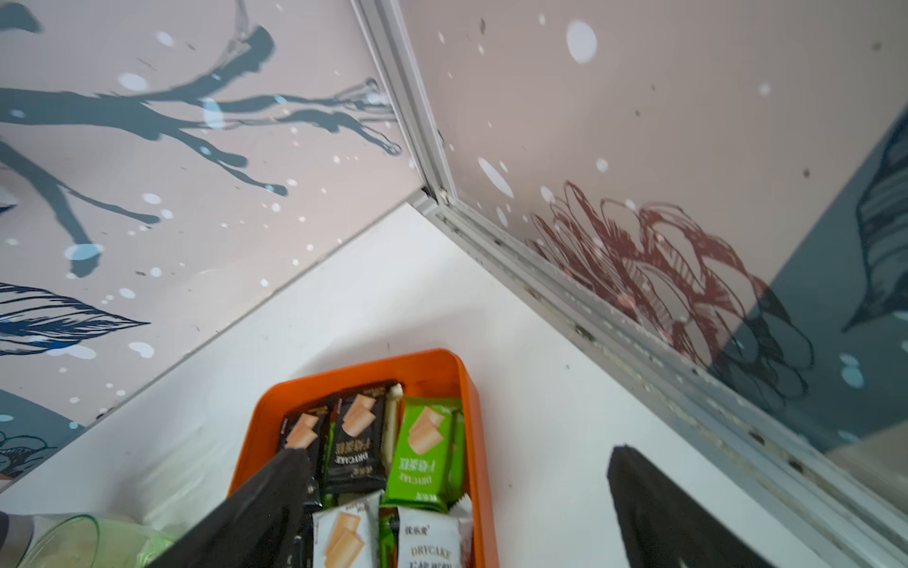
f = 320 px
| hand-cam up/down offset from the gripper's centerline to the white packet at <345, 527> | 15.7 cm down. |
| the black packet at <354, 472> offset above or below gripper aim (wrist camera) | 14.3 cm down. |
| horizontal and vertical gripper correction for the green packet at <417, 480> | 2.7 cm left, then 13.5 cm down. |
| the black packet at <354, 472> offset from the fingertips along pointing direction | 9.4 cm. |
